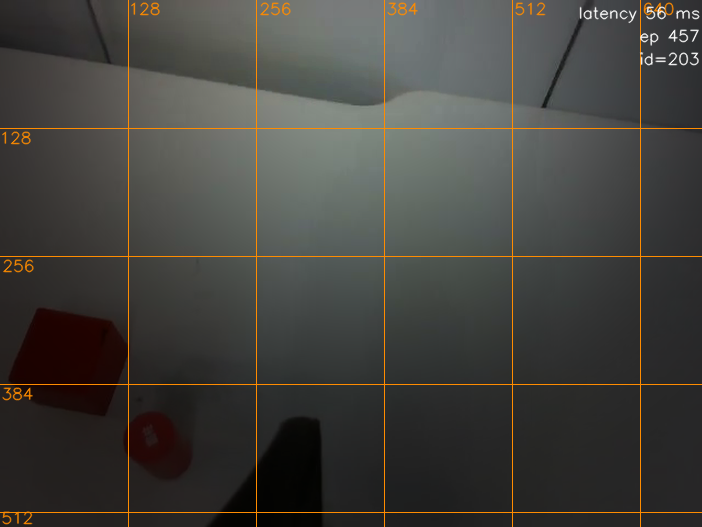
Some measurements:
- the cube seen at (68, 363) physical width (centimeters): 6.4
